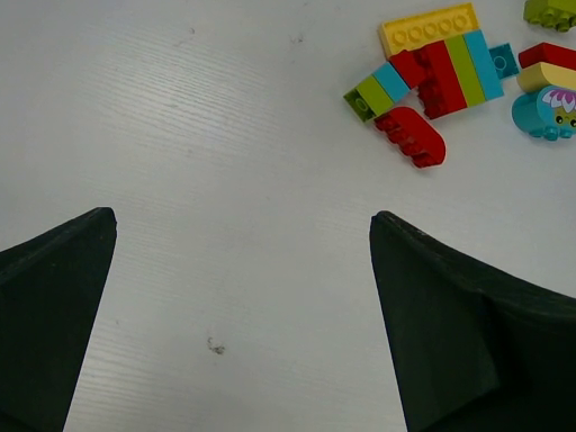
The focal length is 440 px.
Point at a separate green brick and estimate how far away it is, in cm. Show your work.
Pixel: (456, 44)
Edges: (453, 37), (477, 104)
Size in pixels = sqrt((477 - 453)^2 + (104 - 37)^2) = 71 px
Physical size ≈ 6.1 cm
Depth = focal length * physical size / size in pixels = 440 * 6.1 / 71 = 37.8 cm
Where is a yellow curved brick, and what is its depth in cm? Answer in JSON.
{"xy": [543, 74], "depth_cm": 39.0}
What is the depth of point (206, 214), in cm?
36.5
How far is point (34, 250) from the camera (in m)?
0.10
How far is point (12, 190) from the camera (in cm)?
34.4
